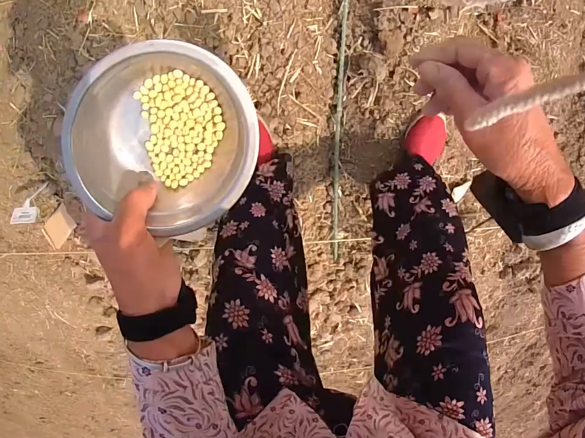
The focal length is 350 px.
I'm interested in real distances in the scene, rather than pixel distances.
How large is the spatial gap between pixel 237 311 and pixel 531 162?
0.399 m

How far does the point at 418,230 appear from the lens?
1.962 ft

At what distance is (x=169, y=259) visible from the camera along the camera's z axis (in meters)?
0.278

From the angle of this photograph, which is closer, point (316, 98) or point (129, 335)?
point (129, 335)

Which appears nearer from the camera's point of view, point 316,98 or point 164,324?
point 164,324

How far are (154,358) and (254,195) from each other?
468 millimetres

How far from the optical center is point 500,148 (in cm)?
19.9

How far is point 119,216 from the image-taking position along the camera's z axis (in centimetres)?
23.8

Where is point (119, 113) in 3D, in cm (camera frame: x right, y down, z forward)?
(-14.1, -8.1, 24.8)

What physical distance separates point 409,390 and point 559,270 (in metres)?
0.292

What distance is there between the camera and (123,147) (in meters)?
0.268

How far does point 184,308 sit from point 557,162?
1.022ft

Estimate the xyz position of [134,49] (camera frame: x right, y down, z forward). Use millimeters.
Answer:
(-105, -104, 189)

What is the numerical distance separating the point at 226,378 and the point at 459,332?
1.020 feet

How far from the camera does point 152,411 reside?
0.814 feet

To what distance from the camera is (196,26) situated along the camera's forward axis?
626 millimetres

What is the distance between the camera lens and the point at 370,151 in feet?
2.723

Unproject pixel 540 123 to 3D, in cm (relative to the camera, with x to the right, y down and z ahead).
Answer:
(16.2, -6.6, 18.6)

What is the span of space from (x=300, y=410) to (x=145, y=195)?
0.308 meters

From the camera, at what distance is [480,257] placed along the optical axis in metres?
1.143
